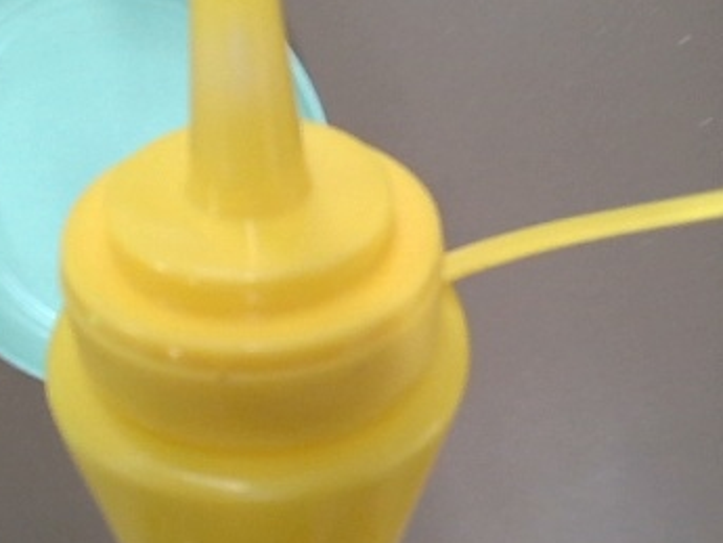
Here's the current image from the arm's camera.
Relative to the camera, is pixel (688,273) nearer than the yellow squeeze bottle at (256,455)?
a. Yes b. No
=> b.
